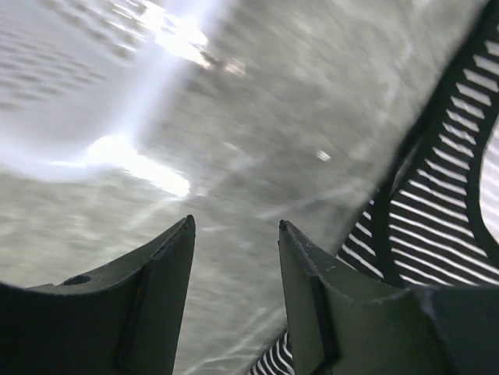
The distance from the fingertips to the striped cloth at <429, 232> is 18.2 cm.
